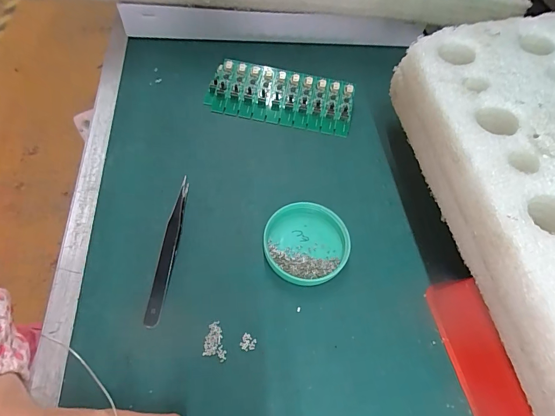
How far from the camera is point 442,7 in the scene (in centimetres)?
36.6

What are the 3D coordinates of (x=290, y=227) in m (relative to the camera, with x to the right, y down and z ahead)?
(0.010, 0.016, 0.281)

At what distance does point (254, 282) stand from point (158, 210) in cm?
10.0

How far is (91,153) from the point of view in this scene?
0.305 meters

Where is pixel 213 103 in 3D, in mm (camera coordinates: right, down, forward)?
(-65, -106, 351)

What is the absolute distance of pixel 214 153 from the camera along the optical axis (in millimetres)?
317

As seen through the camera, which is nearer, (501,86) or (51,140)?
(501,86)

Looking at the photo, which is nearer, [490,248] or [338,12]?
[490,248]

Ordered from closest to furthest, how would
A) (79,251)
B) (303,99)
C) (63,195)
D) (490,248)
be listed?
(490,248), (79,251), (303,99), (63,195)

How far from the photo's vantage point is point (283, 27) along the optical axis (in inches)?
15.16

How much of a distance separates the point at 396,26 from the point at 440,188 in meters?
0.233

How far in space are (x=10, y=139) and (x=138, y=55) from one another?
3.765ft

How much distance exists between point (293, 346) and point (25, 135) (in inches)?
55.16

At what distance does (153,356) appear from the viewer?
226 mm

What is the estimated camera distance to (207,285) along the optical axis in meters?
0.254

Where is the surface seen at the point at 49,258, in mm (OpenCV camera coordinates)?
(-663, 148, 1009)

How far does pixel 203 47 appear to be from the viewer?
0.400 m

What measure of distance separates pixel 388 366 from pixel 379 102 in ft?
0.853

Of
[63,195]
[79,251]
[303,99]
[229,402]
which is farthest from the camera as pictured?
[63,195]

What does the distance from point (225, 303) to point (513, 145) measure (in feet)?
0.693

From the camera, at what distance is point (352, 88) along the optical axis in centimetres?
34.5

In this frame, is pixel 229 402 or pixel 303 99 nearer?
pixel 229 402

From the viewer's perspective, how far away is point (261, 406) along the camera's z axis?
0.719ft
